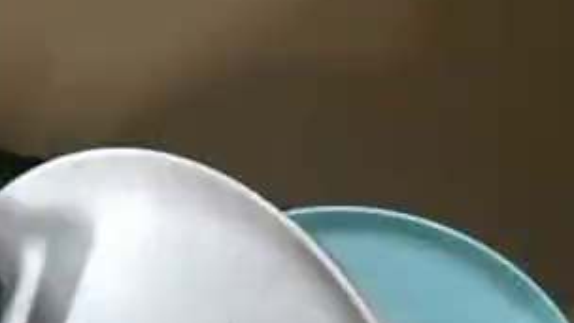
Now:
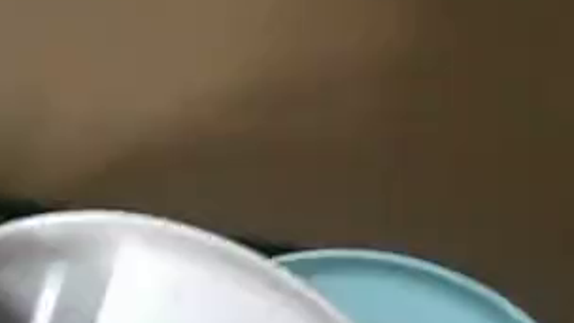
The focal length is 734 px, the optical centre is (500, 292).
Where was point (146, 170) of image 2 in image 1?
[147, 129]
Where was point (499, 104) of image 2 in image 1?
[501, 74]
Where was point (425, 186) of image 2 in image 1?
[427, 155]
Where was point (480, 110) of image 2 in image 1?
[482, 79]
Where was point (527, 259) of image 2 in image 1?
[530, 234]
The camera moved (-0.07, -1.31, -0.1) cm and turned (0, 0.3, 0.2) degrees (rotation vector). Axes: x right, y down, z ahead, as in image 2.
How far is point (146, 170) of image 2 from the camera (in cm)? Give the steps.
Match in image 1: (147, 129)
Lens distortion: small
Without the rotation = (147, 129) rotated by (0, -0.3, -0.2) degrees = (142, 130)
Shift in y = 130 - 170 = -40 px
Pixels from centre = 130 - 292 = -162 px
Depth = (focal length * move down - pixels from centre * move ahead) / shift = (734 * (-1.31) - (-162) * (-0.1)) / (-40) = (-961.54 - 16.2) / (-40) = -977.74 / (-40) = 24.4 cm
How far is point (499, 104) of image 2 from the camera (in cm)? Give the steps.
Match in image 1: (501, 74)
Lens distortion: small
Without the rotation = (501, 74) rotated by (0, -0.3, -0.2) degrees = (496, 74)
Shift in y = 74 - 104 = -30 px
Pixels from centre = 74 - 292 = -218 px
Depth = (focal length * move down - pixels from centre * move ahead) / shift = (734 * (-1.31) - (-218) * (-0.1)) / (-30) = (-961.54 - 21.8) / (-30) = -983.34 / (-30) = 32.8 cm
